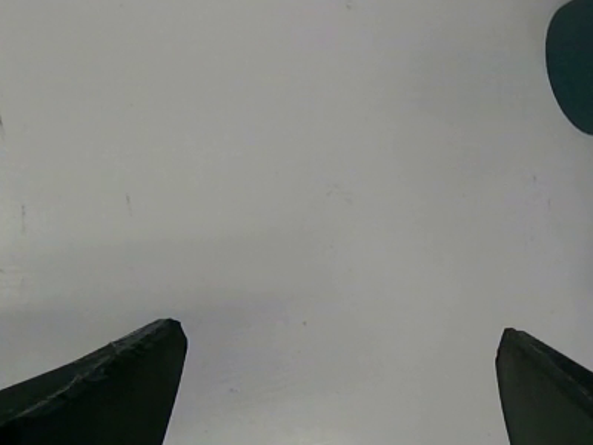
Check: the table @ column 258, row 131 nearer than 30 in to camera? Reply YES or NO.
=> YES.
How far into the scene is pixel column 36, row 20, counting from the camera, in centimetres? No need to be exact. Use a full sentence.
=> The z-distance from the camera to pixel column 36, row 20 is 39 cm.
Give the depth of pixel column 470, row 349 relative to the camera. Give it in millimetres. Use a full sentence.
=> The depth of pixel column 470, row 349 is 550 mm.
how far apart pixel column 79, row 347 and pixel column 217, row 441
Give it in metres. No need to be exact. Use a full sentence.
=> The distance of pixel column 79, row 347 from pixel column 217, row 441 is about 0.12 m.
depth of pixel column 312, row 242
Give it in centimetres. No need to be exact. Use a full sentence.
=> From the lens, pixel column 312, row 242 is about 47 cm away.
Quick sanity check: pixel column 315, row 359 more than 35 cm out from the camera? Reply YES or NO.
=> YES.
